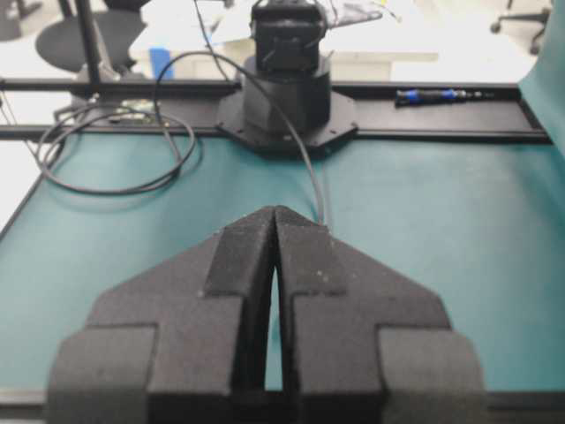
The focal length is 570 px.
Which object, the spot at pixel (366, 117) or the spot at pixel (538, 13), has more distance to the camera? spot at pixel (538, 13)
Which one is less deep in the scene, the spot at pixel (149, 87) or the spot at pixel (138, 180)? spot at pixel (138, 180)
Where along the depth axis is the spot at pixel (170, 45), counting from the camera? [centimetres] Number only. 119.5
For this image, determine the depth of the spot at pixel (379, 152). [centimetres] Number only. 68.5
